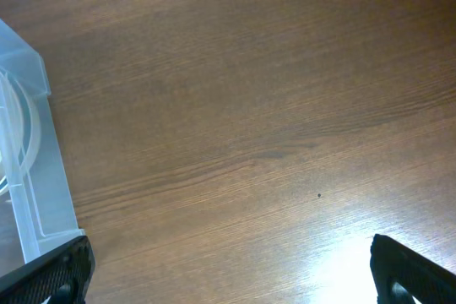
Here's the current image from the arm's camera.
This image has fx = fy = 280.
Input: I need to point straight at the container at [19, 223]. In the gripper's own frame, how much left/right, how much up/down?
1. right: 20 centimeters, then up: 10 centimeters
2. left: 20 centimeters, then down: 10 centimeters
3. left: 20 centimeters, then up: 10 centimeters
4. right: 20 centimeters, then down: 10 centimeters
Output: 2. left: 20 centimeters, then down: 10 centimeters
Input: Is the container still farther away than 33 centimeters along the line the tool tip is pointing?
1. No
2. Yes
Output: 1. No
